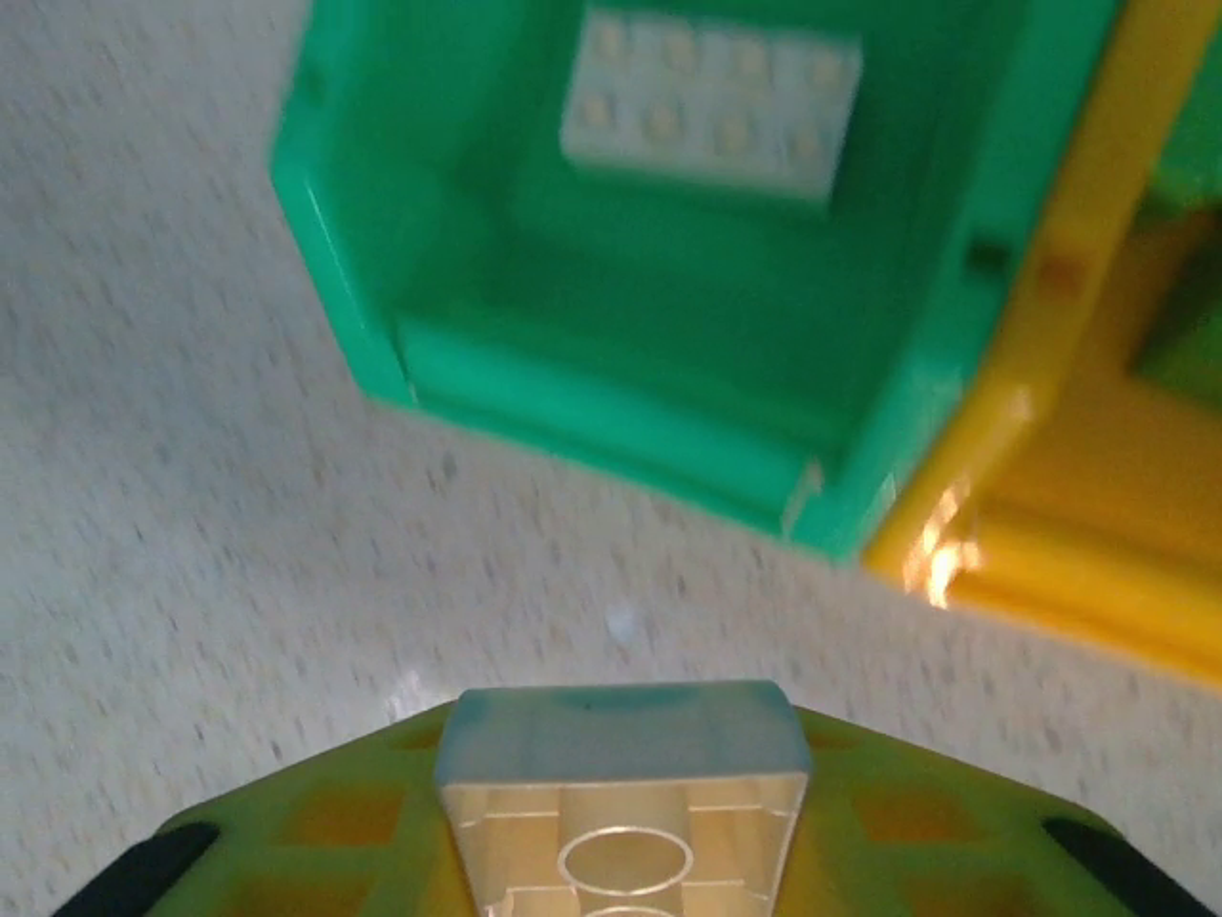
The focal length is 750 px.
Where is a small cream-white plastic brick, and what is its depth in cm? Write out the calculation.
Location: (684, 100)
Endpoints: (571, 78), (848, 123)
Size in the image = √((848 - 571)² + (123 - 78)²) = 281 px
Physical size ≈ 6.3 cm
Distance from the camera = focal length · physical size / size in the image = 750 · 6.3 / 281 = 16.8 cm
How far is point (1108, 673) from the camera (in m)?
0.18
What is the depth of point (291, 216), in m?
0.14
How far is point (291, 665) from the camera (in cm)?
22.4
